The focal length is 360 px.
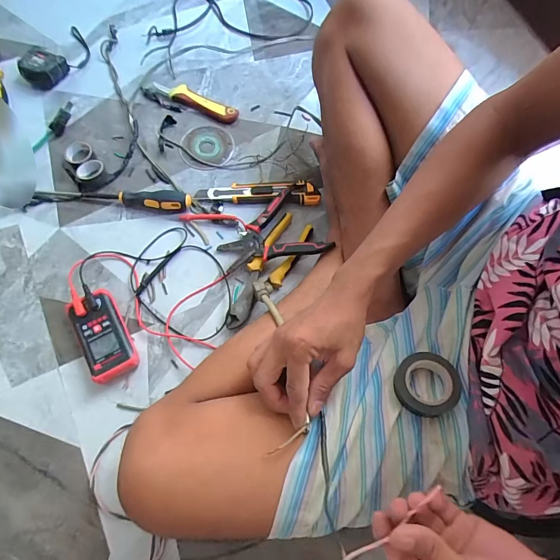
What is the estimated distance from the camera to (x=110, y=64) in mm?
664

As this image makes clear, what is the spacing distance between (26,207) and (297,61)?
54.3 centimetres

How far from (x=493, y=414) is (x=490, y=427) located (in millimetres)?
13

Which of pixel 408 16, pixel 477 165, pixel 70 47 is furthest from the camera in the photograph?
pixel 70 47

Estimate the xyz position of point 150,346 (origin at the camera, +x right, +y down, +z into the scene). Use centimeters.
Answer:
(-18.1, 9.3, 50.6)

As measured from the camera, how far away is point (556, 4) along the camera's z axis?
74.8cm

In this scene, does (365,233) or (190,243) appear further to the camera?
(190,243)

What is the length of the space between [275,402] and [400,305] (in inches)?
8.90

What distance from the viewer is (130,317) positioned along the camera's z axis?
1.693 feet

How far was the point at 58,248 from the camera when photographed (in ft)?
1.79

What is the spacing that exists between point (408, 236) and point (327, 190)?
0.22 meters

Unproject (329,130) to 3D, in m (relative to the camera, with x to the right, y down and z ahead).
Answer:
(0.066, -0.200, 0.482)

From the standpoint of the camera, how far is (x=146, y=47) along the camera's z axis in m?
0.68

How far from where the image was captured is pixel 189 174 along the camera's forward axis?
0.60m

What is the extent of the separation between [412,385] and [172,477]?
0.802 feet

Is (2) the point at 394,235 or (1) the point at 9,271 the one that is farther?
(1) the point at 9,271

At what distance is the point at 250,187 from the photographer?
57.9cm

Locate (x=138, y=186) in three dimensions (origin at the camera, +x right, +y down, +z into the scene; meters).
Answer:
(-0.231, -0.153, 0.587)

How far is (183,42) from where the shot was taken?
676 millimetres

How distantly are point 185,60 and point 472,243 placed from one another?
1.951 feet

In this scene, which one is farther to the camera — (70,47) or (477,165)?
(70,47)

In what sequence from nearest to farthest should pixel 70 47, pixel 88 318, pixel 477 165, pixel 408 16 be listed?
pixel 477 165 < pixel 408 16 < pixel 88 318 < pixel 70 47

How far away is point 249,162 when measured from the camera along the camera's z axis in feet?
2.01
